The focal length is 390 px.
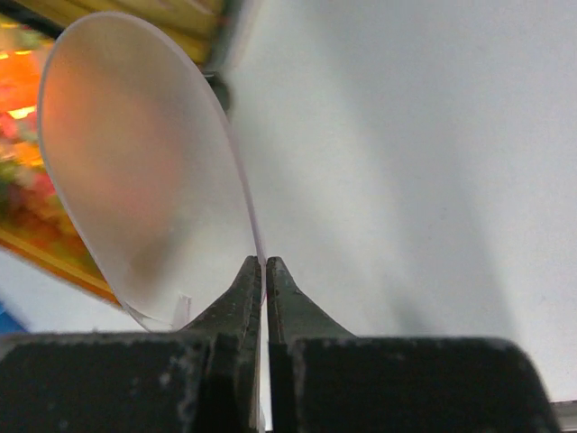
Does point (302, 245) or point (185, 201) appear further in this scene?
point (302, 245)

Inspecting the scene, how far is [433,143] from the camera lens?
231 millimetres

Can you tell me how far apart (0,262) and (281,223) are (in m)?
0.30

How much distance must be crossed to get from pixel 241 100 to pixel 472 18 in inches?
5.20

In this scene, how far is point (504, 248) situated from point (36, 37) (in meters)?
0.33

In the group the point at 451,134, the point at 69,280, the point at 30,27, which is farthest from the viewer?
the point at 69,280

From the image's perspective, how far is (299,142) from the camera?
0.25 metres

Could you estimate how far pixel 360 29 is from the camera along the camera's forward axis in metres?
0.21

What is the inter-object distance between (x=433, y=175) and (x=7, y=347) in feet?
0.78

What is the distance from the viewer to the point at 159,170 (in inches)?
5.86

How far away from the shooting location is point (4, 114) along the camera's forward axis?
0.879 ft

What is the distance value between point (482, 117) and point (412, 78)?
4.4 cm

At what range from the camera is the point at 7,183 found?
298 millimetres

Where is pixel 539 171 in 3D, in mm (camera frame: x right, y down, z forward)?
(142, -25, 227)

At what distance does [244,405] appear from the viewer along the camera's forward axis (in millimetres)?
57

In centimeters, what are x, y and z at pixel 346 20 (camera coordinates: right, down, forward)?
(3.1, -10.5, 20.9)

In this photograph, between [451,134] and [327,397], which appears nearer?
[327,397]

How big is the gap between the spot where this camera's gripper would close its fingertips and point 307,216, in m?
0.13

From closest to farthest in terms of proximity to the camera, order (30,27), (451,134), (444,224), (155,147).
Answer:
(155,147)
(30,27)
(451,134)
(444,224)

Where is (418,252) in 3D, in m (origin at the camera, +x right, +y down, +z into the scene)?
(0.087, 0.024, 0.267)

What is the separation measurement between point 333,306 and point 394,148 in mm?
132

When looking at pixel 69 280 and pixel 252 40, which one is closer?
pixel 252 40

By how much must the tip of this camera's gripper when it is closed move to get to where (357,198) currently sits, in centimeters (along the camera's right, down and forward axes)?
(5.4, -3.0, 10.8)

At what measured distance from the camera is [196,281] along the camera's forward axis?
0.525ft

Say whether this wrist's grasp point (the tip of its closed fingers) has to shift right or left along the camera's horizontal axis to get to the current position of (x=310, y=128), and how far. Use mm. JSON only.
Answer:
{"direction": "right", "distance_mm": 23}

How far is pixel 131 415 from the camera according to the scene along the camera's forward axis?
0.099 feet

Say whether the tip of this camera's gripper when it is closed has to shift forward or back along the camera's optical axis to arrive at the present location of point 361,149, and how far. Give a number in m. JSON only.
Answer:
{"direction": "forward", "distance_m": 0.092}
